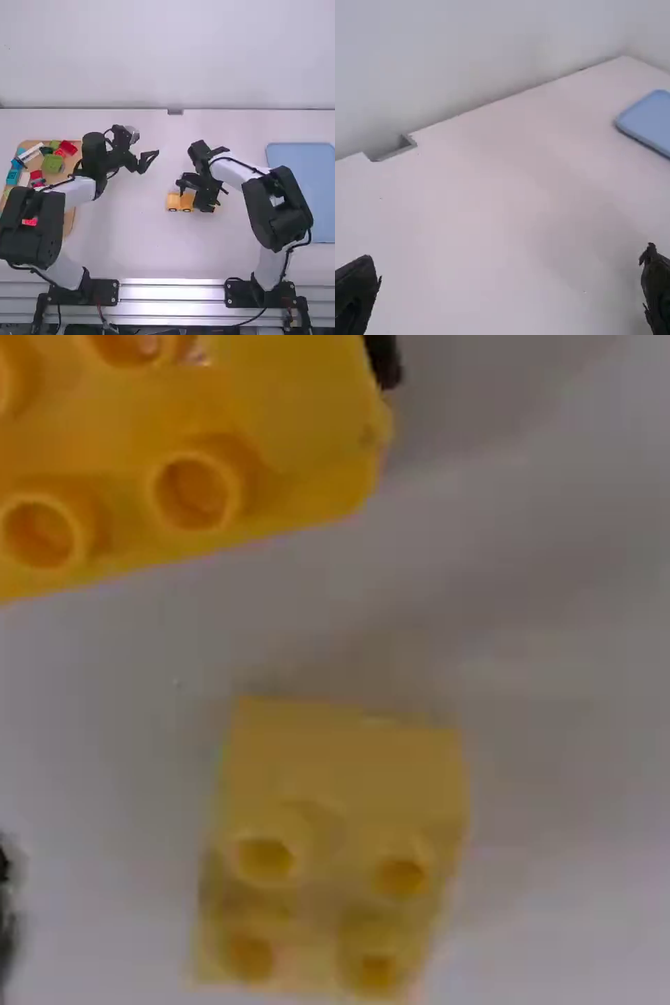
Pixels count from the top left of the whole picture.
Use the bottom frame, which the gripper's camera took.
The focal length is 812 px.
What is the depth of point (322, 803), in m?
0.097
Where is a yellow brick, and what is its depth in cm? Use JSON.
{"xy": [332, 841], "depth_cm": 9.8}
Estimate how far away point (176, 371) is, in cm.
7.1
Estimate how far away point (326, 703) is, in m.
0.111
